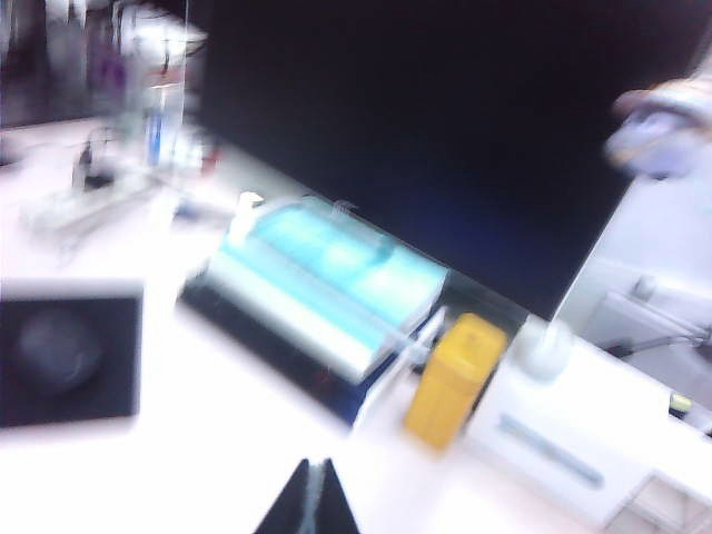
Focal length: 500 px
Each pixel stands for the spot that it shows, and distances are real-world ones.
[request] Find the distance between point (x=671, y=124) and point (x=616, y=102).
[reply] 6.8cm
[request] Find the distance between point (x=483, y=83) and point (x=213, y=480).
[reply] 45.6cm
[request] Find the distance between point (x=13, y=344) and point (x=138, y=117).
[reply] 58.8cm
[request] Point (x=671, y=124) closer than 82cm to the lens? Return a boolean.
[reply] true
[request] how much deeper in the frame is point (x=13, y=344) than point (x=483, y=83)
[reply] 10.4cm
[request] What is the depth value of point (x=138, y=117)?
[reply] 101.0cm
[request] distance from camera to point (x=213, y=480)?
[reply] 49.8cm
